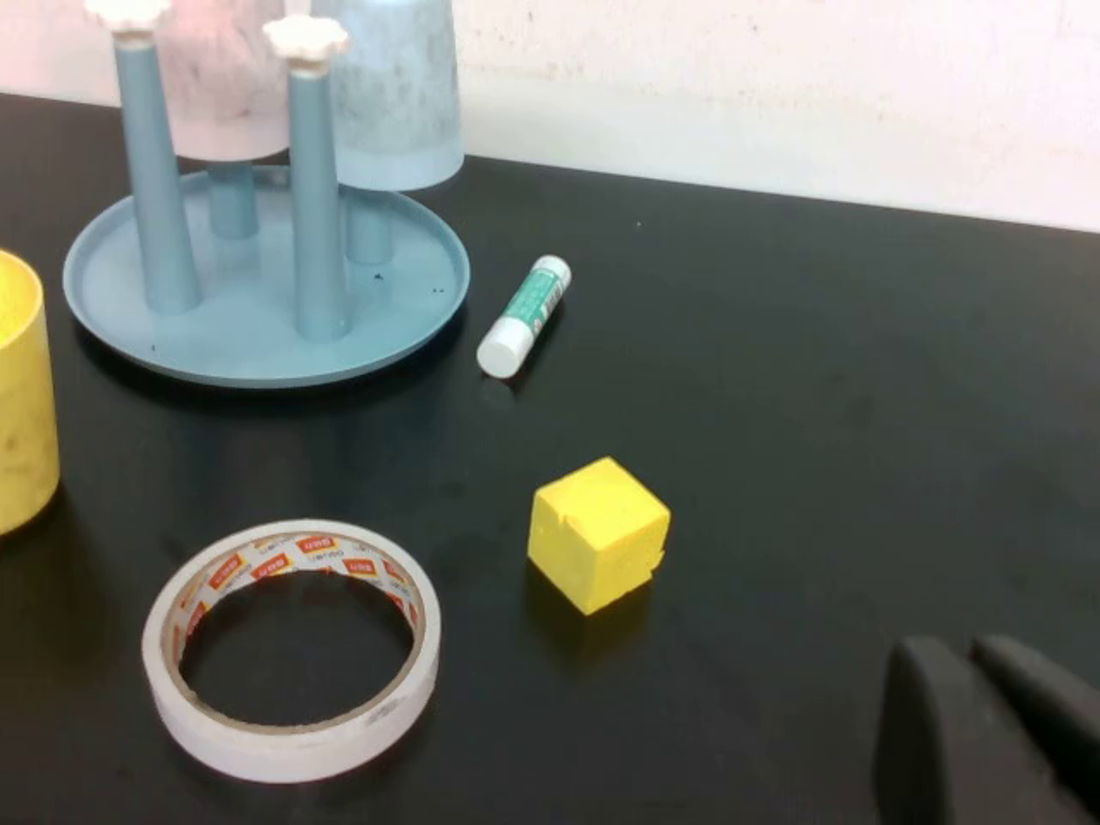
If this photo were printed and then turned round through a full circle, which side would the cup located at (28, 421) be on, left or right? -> left
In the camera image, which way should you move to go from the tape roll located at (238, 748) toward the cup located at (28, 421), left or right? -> left
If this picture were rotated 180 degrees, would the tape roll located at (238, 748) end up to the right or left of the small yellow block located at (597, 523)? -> right
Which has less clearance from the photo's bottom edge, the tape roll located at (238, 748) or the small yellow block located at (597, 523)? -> the tape roll
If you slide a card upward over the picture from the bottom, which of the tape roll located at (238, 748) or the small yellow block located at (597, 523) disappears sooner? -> the tape roll
